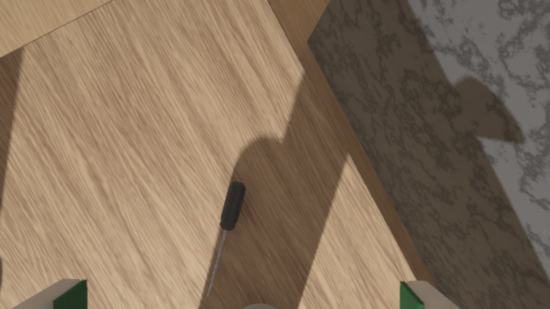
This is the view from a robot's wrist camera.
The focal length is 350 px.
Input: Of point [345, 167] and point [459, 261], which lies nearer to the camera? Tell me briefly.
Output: That would be point [345, 167].
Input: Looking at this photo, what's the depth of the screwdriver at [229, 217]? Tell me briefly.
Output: Somewhere near 357 millimeters.
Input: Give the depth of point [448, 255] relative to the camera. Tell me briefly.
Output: The depth is 974 millimeters.
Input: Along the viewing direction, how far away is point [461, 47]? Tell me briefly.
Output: The camera is 506 millimeters from point [461, 47].
